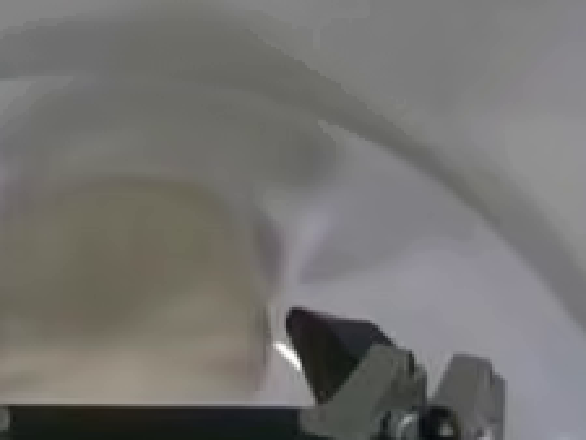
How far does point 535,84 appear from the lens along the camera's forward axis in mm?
287

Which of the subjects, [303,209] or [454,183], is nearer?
[303,209]

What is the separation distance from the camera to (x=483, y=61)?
282 millimetres

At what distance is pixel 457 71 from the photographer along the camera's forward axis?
0.919ft

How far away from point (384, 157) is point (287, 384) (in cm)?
7.5

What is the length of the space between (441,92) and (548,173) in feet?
0.13

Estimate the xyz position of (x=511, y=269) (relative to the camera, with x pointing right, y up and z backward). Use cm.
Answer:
(5.8, -1.3, -25.7)

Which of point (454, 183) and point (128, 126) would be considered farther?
point (454, 183)

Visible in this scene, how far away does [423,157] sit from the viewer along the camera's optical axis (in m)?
0.28

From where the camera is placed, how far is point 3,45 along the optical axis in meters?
0.24

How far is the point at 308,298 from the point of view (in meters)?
0.25

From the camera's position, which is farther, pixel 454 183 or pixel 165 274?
pixel 454 183

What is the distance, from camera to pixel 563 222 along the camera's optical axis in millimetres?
289

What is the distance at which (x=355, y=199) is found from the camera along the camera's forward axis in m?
0.25

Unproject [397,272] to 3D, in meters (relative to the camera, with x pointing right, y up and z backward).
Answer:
(0.027, -0.014, -0.256)

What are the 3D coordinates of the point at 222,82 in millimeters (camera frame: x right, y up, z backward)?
(-21, 42, -261)

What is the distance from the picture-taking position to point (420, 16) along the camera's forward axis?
277mm

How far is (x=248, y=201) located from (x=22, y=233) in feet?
0.21

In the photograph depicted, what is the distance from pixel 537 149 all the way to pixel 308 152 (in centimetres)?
8.3

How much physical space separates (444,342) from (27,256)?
0.12m

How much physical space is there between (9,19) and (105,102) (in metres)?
0.05
